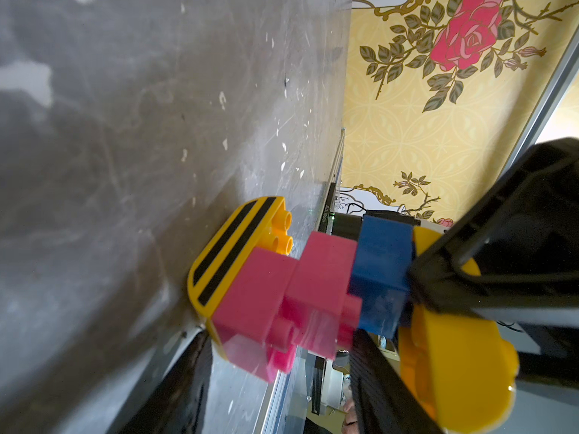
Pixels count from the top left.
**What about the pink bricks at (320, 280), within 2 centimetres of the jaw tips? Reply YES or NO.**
NO

